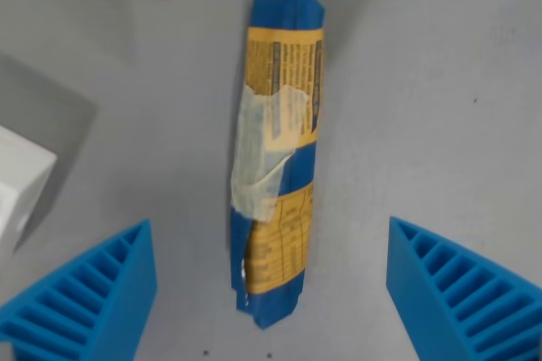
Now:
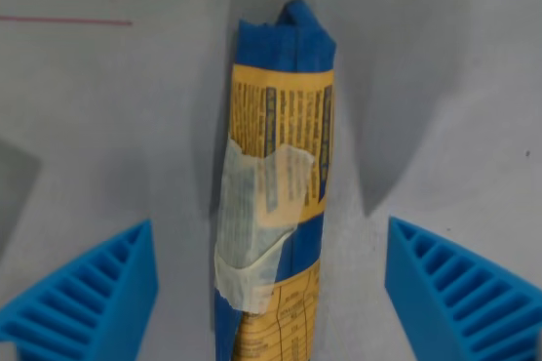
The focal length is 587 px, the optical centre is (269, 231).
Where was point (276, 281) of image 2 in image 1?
[279, 195]
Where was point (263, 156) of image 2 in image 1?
[270, 94]
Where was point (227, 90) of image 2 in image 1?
[242, 49]
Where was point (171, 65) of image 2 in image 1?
[199, 29]
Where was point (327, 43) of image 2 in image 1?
[317, 7]
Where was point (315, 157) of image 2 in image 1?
[309, 96]
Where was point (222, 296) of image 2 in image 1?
[237, 210]
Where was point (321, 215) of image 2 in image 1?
[313, 144]
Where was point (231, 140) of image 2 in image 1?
[246, 85]
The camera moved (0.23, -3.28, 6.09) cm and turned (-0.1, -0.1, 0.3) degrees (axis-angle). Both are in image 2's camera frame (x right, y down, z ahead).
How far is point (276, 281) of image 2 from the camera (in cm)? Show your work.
In image 1: (279, 195)
Lens distortion: small
Corrected for the turn = (279, 195) rotated by (0.1, 0.1, -0.3) degrees = (280, 194)
Disparity in y = 194 − 281 = -87 px
Pixels from centre = 194 − 231 = -37 px
Depth = (focal length × move down − pixels from centre × move ahead) ÷ disparity = (587 × (-3.28) − (-37) × 6.09) ÷ (-87) = (-1925.36 − (-225.33)) ÷ (-87) = -1700.03 ÷ (-87) = 19.5 cm
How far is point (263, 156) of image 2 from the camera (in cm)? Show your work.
In image 1: (270, 94)
Lens distortion: small
Corrected for the turn = (270, 94) rotated by (0.1, 0.1, -0.3) degrees = (270, 93)
Disparity in y = 93 − 156 = -63 px
Pixels from centre = 93 − 231 = -138 px
Depth = (focal length × move down − pixels from centre × move ahead) ÷ disparity = (587 × (-3.28) − (-138) × 6.09) ÷ (-63) = (-1925.36 − (-840.42)) ÷ (-63) = -1084.94 ÷ (-63) = 17.2 cm
